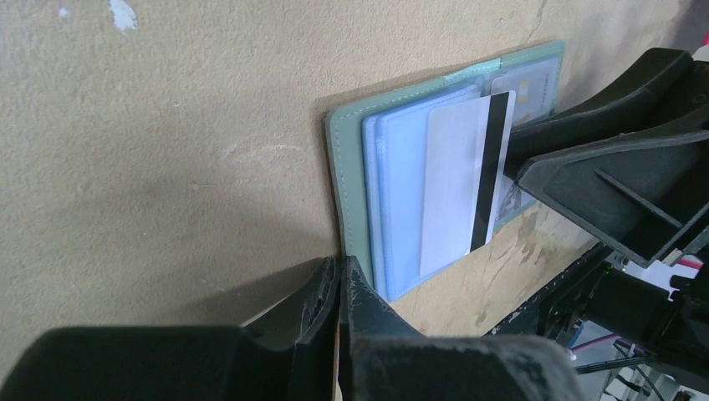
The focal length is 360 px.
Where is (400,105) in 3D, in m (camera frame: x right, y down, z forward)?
(0.015, -0.037, 0.137)

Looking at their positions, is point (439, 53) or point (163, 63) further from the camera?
point (439, 53)

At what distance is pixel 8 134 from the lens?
7.8 centimetres

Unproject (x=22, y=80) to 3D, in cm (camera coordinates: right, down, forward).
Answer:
(-7.3, -2.7, 7.7)

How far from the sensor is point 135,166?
95mm

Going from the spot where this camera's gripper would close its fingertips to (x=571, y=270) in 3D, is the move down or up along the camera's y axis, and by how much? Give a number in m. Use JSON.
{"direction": "down", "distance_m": 0.042}

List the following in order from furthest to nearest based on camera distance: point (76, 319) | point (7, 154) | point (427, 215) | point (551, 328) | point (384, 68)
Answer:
point (551, 328), point (427, 215), point (384, 68), point (76, 319), point (7, 154)

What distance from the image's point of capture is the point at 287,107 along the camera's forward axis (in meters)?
0.116

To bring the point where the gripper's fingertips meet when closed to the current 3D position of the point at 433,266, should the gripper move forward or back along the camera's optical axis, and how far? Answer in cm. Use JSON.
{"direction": "forward", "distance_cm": 3.4}

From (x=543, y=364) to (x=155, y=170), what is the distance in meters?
0.102

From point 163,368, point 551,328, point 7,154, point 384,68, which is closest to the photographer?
point 163,368

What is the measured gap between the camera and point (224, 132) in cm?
10.7

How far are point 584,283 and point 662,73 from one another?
0.807ft

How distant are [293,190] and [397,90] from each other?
55 mm

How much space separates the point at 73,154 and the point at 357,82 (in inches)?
3.42

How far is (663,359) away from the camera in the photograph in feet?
1.023

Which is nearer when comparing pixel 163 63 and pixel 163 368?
pixel 163 368

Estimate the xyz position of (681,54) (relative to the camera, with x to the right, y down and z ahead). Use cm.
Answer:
(16.6, -7.7, 18.3)

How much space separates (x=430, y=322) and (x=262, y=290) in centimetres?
12.7

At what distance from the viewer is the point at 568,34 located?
20.6 cm

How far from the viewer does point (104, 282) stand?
3.95 inches

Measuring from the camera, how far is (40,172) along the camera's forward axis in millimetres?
84

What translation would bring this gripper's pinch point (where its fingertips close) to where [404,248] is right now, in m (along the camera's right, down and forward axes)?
(0.028, -0.005, 0.015)

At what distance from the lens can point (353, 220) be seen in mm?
143

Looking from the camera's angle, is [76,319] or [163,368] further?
[76,319]

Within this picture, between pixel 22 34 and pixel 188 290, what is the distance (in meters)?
0.078

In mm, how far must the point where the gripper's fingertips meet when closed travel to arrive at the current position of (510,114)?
107
